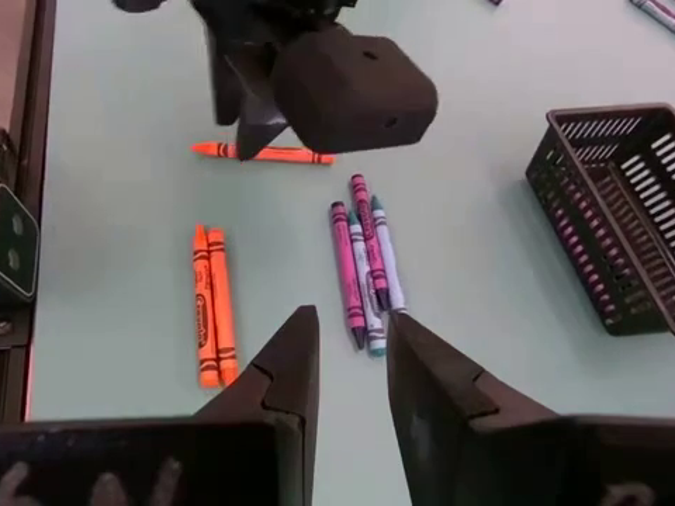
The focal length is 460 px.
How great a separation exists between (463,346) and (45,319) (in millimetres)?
217

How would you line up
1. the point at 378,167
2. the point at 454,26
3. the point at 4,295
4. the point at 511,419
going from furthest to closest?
the point at 454,26, the point at 378,167, the point at 4,295, the point at 511,419

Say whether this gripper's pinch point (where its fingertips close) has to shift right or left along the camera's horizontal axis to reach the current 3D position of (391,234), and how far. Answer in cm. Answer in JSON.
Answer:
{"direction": "right", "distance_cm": 2.9}

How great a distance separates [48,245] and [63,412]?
87mm

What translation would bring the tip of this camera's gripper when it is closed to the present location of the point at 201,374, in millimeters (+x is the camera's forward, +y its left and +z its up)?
(105, 70, -40)

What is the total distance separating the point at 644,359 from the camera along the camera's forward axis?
0.940 ft

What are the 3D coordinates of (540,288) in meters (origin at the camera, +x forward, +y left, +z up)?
(0.293, -0.128, -0.023)

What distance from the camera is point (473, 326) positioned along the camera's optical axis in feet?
0.873

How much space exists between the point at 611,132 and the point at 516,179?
7.2cm

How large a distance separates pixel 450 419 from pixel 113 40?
1.091ft

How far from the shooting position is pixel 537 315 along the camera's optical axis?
0.281 m

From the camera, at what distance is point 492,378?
7.3 cm

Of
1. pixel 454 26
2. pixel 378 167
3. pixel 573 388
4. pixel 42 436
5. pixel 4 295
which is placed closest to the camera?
pixel 42 436

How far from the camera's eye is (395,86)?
154mm

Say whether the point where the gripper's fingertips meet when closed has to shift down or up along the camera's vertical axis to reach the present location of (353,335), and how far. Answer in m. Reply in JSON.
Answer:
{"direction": "down", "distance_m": 0.026}

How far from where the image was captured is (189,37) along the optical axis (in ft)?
1.044

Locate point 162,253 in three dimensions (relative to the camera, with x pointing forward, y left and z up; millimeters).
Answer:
(241, 95, 0)

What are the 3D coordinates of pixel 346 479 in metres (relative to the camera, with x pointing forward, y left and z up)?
(0.209, -0.004, -0.105)

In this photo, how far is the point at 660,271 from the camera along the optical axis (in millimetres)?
325

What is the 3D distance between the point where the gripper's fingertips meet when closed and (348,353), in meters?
0.134

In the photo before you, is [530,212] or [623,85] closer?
[530,212]

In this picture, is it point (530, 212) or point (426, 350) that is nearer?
point (426, 350)

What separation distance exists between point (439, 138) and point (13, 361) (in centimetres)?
29.3

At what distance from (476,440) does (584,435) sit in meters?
0.022

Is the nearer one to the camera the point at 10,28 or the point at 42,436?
the point at 42,436

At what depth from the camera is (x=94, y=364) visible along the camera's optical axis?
204 millimetres

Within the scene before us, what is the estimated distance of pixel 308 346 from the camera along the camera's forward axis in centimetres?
8.3
